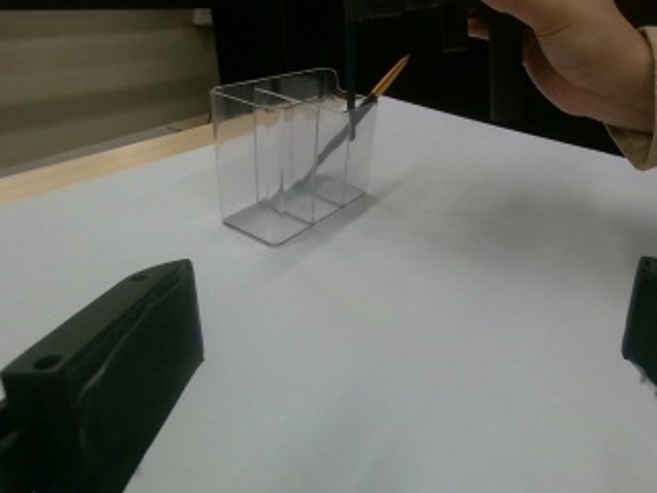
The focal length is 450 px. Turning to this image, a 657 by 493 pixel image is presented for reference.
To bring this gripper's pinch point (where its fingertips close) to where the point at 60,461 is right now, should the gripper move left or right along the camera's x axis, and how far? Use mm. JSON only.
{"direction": "left", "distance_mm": 54}

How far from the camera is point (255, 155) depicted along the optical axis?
295 millimetres

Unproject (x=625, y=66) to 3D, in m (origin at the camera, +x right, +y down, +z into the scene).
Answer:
(0.183, -0.111, 0.258)

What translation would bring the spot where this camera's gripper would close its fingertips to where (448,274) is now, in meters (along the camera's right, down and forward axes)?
(0.065, 0.013, 0.196)

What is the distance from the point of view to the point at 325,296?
281 millimetres

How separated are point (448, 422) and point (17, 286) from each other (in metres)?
0.254

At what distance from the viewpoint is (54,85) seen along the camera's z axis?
138.4 cm

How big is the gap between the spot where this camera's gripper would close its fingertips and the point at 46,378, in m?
0.078

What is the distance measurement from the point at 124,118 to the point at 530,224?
1.567 metres

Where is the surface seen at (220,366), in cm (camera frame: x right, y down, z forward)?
(-5.4, 6.1, 23.0)

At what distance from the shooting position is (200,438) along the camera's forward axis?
0.643 feet

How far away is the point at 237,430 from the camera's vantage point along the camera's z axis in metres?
0.200

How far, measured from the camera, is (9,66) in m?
1.278

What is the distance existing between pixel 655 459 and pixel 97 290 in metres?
0.309

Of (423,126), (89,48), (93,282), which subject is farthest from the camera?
(89,48)

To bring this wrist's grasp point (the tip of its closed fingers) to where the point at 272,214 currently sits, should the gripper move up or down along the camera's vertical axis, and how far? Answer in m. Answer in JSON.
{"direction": "up", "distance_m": 0.029}

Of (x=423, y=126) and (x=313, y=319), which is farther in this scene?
(x=423, y=126)

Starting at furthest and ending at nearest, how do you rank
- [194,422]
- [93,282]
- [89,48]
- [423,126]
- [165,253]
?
[89,48], [423,126], [165,253], [93,282], [194,422]

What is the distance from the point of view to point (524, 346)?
251mm

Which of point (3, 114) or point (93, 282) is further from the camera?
point (3, 114)

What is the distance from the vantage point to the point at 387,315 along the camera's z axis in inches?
10.57

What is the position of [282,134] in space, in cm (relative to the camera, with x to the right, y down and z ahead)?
(-2.8, -7.0, 28.1)

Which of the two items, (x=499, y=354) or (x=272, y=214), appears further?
(x=272, y=214)

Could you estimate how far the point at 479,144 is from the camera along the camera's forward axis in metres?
0.545

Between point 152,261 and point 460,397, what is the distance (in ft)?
0.688

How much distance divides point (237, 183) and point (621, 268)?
298 millimetres

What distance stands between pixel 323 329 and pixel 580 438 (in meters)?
0.141
